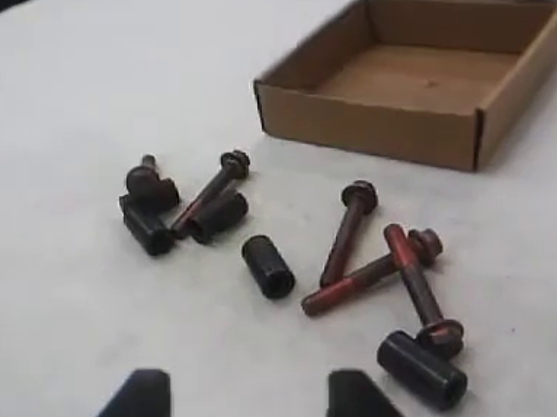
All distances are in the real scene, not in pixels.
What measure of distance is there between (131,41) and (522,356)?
479 millimetres

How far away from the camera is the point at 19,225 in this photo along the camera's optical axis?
0.43 metres

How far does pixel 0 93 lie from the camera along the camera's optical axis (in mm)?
605

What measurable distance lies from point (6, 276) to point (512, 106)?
30.8cm

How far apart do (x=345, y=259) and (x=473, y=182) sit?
0.10 m

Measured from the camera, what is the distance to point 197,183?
0.44 m

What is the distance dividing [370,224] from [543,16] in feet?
0.70

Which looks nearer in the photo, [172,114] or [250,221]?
[250,221]

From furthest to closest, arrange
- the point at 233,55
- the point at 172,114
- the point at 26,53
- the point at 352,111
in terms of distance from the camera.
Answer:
the point at 26,53 → the point at 233,55 → the point at 172,114 → the point at 352,111

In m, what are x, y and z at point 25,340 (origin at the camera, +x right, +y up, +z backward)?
(-0.127, -0.066, -0.351)

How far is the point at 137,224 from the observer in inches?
15.61

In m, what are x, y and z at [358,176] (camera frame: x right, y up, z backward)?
(0.047, 0.019, -0.424)

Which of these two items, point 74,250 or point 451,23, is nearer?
point 74,250

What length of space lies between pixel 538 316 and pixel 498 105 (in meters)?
0.13

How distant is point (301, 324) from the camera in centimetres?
33.3

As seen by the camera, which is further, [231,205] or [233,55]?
[233,55]

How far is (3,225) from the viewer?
43.7cm

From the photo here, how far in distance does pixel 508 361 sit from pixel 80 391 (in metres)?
0.19

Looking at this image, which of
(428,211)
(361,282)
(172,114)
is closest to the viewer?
(361,282)

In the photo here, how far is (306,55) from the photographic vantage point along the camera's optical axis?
503 millimetres

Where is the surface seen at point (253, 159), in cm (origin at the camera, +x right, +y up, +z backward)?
(-1.6, 3.2, -45.8)

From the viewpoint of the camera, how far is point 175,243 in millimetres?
399

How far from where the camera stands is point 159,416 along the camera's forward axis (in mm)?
100
